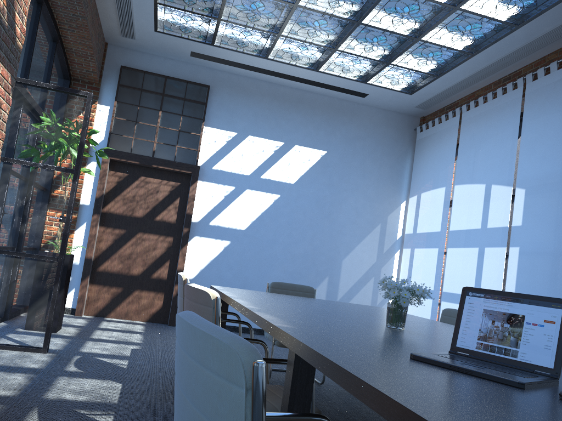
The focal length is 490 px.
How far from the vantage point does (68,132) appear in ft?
15.0

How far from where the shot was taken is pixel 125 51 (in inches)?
286

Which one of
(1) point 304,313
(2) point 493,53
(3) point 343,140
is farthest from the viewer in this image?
(3) point 343,140

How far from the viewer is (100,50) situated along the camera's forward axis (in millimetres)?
6871

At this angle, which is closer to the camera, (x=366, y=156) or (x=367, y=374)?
(x=367, y=374)

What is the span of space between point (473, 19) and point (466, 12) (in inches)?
7.2

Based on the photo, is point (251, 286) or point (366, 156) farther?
point (366, 156)

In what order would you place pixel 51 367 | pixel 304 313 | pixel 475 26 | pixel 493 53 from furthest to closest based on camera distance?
pixel 493 53
pixel 475 26
pixel 51 367
pixel 304 313

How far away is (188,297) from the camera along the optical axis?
7.96 feet

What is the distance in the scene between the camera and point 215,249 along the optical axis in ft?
24.5

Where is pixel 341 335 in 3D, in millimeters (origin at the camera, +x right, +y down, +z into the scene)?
(260, 457, 2107)

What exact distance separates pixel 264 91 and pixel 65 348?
4.90 m

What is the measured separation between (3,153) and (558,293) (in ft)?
18.1

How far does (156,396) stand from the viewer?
3587mm

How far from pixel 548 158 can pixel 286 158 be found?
3.80 m

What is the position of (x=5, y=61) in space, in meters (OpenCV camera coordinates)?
(-1.86, -1.14, 3.28)

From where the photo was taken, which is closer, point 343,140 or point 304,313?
point 304,313

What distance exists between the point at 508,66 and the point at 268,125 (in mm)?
3507

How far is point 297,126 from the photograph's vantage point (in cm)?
789

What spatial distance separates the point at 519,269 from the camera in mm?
5481

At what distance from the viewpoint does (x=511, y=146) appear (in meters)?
5.94

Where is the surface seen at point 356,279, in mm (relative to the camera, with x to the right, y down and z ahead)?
(1246, 816, 8027)

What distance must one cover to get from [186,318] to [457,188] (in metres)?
6.45
